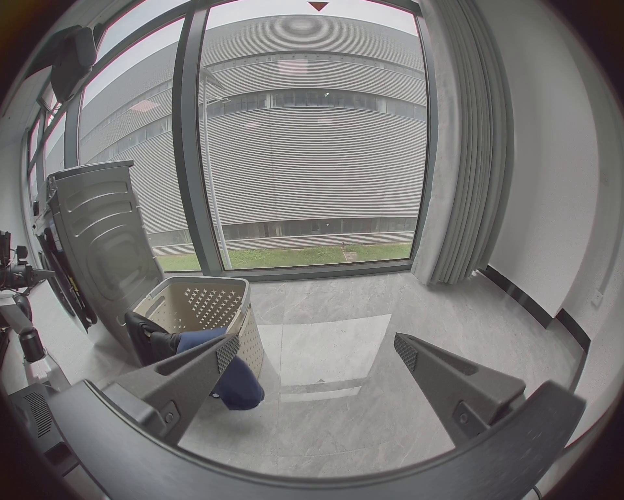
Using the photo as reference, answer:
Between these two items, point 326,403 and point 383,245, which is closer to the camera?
point 326,403

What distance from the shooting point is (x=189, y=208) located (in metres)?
0.780

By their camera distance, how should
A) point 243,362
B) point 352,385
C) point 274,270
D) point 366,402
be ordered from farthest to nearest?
point 274,270
point 352,385
point 366,402
point 243,362

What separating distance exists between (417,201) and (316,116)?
85.0cm

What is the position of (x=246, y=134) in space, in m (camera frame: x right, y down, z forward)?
(-0.364, -0.635, 0.790)

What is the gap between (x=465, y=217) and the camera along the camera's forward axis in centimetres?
75.8

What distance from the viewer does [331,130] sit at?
0.823 metres

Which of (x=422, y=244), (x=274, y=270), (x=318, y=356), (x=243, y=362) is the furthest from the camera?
(x=274, y=270)

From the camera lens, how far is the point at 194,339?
30.2 centimetres

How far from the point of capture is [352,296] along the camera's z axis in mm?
949

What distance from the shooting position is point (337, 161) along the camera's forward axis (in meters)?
0.902

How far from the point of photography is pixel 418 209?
1.069 metres

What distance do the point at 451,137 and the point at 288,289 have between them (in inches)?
49.66

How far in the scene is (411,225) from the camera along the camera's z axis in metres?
1.118

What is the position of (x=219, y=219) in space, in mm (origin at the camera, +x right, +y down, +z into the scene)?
(-583, -193, 980)

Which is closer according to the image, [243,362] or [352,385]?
[243,362]

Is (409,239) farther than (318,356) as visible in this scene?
Yes

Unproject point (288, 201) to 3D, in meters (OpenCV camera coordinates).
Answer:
(-0.140, -0.286, 0.980)

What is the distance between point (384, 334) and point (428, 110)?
135.7 centimetres

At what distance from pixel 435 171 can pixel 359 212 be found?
1.688 ft

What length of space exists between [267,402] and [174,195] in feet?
3.882

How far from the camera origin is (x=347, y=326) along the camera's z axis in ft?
2.482

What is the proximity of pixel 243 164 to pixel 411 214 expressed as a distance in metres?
1.144
